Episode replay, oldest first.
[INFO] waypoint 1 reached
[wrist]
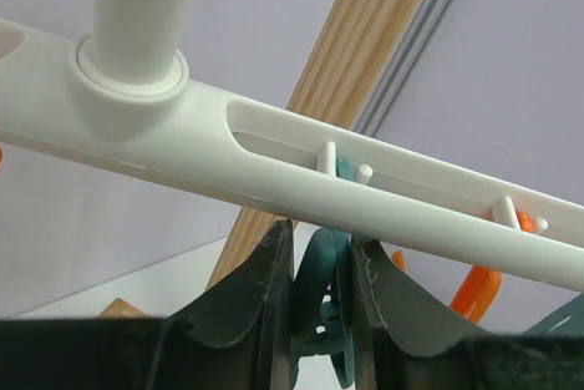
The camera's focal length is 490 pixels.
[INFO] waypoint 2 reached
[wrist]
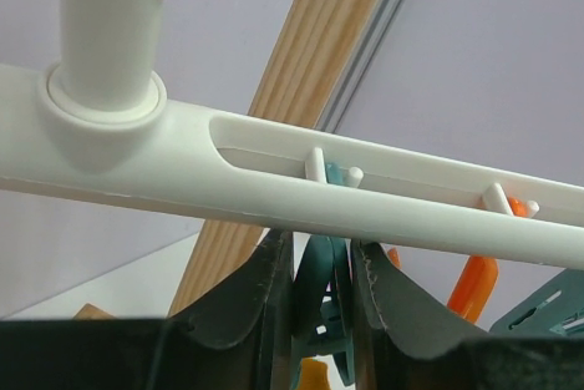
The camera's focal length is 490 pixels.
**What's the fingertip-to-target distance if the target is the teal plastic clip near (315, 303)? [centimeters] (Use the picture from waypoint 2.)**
Close to 2.9 cm.

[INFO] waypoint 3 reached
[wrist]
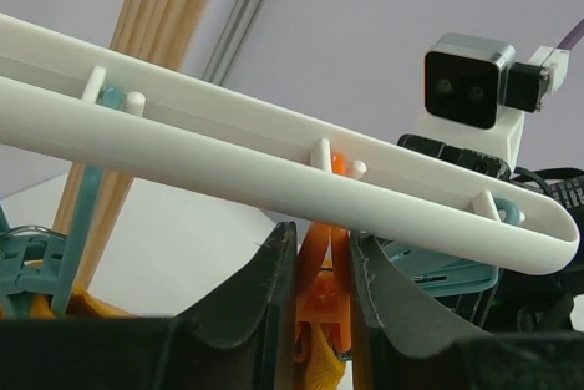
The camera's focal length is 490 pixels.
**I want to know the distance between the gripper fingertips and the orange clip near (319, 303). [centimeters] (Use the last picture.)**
roughly 2.1 cm

